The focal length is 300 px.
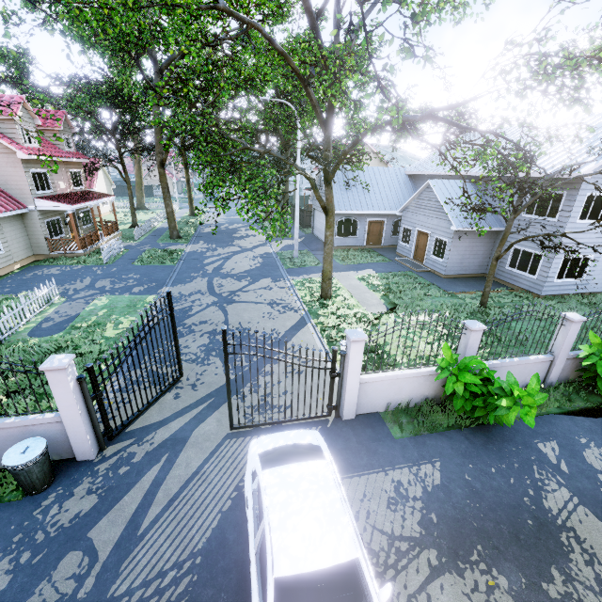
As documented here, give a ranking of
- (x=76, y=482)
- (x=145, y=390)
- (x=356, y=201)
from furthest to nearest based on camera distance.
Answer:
(x=356, y=201) > (x=145, y=390) > (x=76, y=482)

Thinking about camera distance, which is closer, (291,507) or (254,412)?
(291,507)

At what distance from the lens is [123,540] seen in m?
5.31

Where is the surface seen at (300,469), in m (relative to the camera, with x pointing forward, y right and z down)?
(5.13, -0.01, 2.88)

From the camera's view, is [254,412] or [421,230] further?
[421,230]

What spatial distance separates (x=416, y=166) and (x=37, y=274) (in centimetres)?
2853

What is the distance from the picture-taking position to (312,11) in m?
8.68

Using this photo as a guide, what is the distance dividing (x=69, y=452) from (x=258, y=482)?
186 inches

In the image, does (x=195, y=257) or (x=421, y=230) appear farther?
(x=195, y=257)

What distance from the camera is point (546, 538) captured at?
5547 mm

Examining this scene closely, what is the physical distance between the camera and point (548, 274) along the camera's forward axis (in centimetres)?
1541

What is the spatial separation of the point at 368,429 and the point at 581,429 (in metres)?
5.74

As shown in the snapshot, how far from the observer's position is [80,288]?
15797mm

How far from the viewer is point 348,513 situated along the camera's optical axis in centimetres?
451

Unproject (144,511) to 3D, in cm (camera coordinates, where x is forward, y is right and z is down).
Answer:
(577, -300, 403)

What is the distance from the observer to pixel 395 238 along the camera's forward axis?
25984mm

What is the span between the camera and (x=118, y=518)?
563 centimetres

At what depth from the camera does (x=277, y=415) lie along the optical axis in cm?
816

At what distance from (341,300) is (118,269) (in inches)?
556

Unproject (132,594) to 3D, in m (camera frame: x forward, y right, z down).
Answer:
(4.65, -2.61, 4.52)

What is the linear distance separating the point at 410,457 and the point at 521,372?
4.73 meters

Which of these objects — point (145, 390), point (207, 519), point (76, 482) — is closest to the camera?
point (207, 519)

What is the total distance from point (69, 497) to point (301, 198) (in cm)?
5361
